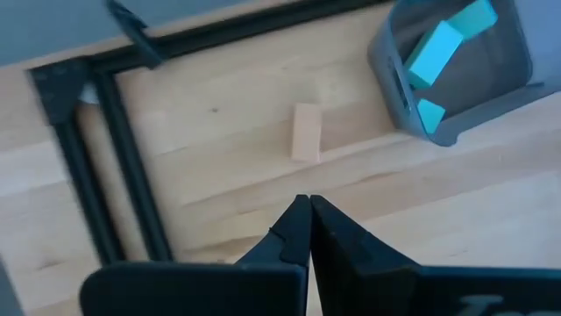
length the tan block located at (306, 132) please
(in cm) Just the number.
6.8
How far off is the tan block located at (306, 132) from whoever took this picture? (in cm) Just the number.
33.4
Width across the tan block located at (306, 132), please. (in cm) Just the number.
3.4
